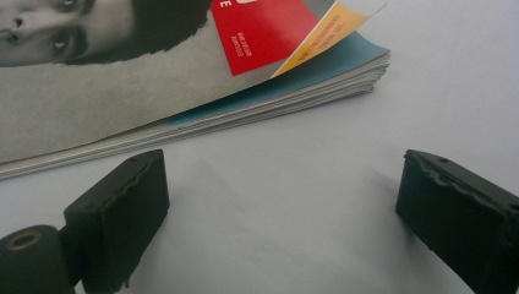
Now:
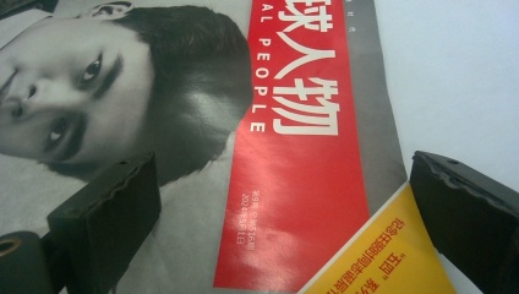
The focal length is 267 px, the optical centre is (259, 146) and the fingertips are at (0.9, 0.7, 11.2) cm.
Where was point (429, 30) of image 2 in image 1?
out of view
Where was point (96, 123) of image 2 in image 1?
[13, 56]
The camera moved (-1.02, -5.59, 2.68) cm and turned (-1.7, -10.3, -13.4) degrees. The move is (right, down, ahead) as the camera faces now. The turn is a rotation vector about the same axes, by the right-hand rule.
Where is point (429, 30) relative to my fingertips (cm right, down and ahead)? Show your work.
Match in image 1: out of view, so can't triangulate
Depth by eye ≈ 13.7 cm
Right of the camera ≈ 8.8 cm
Down from the camera ≈ -6.1 cm
From the fingertips = (right, down, depth) - fingertips = (8.8, -6.1, 13.7) - (0.9, 0.7, 11.2) = (7.9, -6.8, 2.5) cm
Between the fingers? no
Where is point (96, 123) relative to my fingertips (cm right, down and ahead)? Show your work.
Match in image 1: (13, 56)
Lens distortion: small
With the camera's turn undone = (13, 56) rotated by (1.7, 10.3, 13.4) degrees = (111, 15)
Parallax in y = 15 - 123 = -108 px
Pixels from centre = 15 - 146 = -131 px
Depth = (focal length * move down - pixels from centre * move ahead) / parallax = (267 * (-5.59) - (-131) * 2.68) / (-108) = (-1492.53 - (-351.08)) / (-108) = -1141.45 / (-108) = 10.6 cm
Right of the camera = (x - centre x) * depth / focal length = (96 - 259) * 10.6 / 267 = -6.5 cm
Down from the camera = (y - centre y) * depth / focal length = (123 - 146) * 10.6 / 267 = -0.9 cm
From the fingertips = (right, down, depth) - fingertips = (-6.5, -0.9, 10.6) - (0.9, 0.7, 11.2) = (-7.4, -1.6, -0.6) cm
Between the fingers? no
